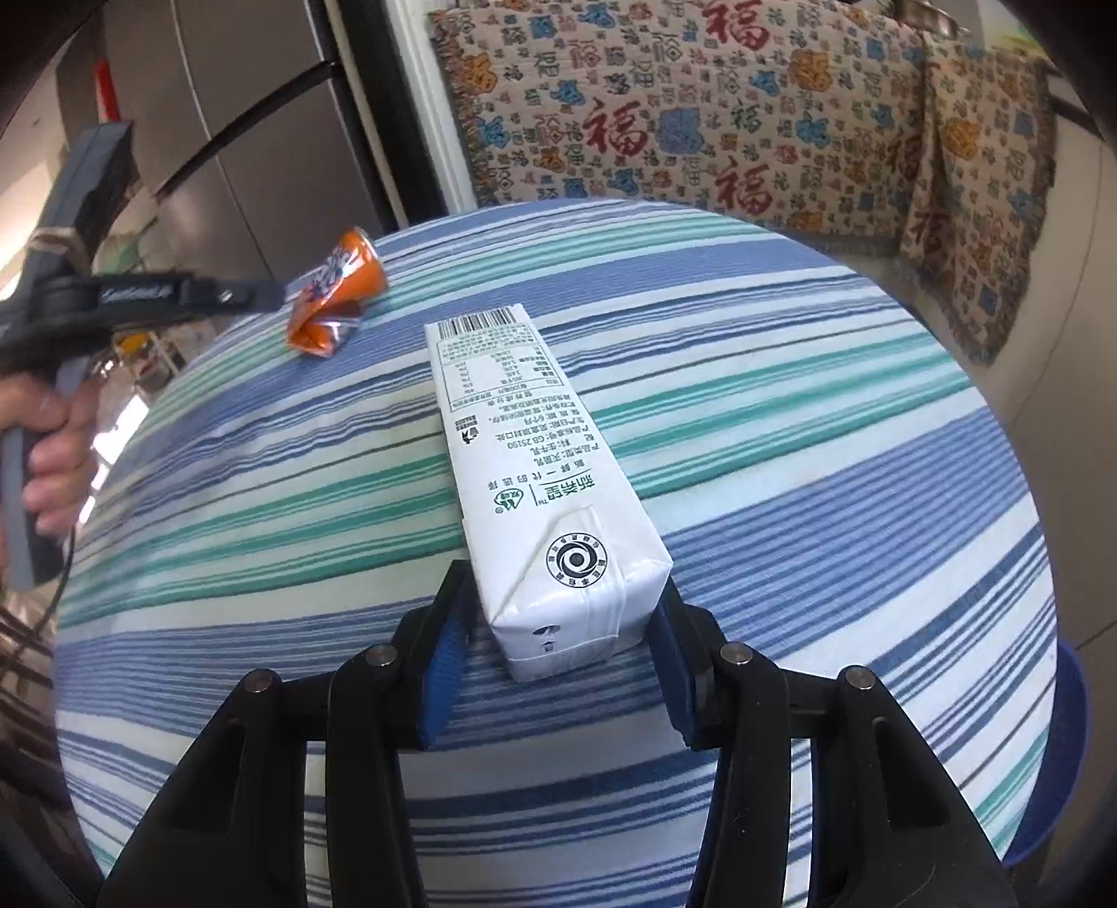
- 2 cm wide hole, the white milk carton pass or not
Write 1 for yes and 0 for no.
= 0
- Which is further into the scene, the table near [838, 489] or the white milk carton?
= table
